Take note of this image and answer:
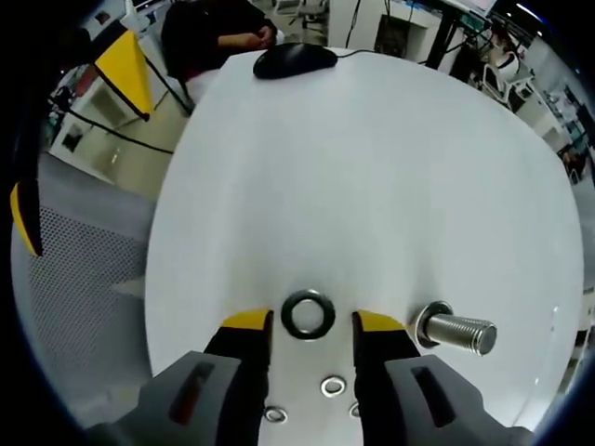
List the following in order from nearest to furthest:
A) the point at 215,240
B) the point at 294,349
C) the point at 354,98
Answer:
the point at 294,349 → the point at 215,240 → the point at 354,98

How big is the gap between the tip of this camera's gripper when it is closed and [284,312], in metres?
0.018

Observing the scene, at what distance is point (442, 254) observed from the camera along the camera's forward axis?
0.420 feet

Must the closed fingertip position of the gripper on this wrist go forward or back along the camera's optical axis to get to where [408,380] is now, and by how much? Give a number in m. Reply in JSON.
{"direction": "back", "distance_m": 0.084}

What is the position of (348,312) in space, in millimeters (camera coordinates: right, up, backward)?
(29, -57, -121)

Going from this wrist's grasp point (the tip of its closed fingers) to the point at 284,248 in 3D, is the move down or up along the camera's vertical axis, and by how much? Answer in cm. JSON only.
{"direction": "up", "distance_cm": 4.7}

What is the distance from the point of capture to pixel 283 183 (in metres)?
0.147

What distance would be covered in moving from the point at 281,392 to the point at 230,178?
17.1 cm

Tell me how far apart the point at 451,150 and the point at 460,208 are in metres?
0.069

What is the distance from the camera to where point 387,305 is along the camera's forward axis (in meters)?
0.121

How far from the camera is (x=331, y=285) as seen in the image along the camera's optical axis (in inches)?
4.97

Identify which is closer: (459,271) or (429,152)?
(459,271)

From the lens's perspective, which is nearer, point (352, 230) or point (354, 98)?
point (352, 230)

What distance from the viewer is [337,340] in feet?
0.380

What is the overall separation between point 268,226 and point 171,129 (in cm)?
135.6

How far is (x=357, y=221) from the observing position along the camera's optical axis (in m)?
0.137

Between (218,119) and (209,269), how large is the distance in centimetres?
15.2

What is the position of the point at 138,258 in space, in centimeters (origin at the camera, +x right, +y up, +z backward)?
(-15.9, -3.0, -13.8)

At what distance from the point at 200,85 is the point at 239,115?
0.629 metres

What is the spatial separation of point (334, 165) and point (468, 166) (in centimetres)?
15.2

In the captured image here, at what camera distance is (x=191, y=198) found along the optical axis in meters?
0.148

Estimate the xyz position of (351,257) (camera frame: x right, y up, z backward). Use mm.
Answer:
(32, -21, -131)

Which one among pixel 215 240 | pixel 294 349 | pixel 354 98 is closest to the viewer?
pixel 294 349

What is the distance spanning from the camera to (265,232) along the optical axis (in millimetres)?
137

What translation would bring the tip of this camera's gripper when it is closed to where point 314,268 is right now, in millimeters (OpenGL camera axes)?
(3, 34, -4)

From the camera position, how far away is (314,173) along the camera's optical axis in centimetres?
14.9

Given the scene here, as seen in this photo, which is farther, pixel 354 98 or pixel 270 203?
pixel 354 98
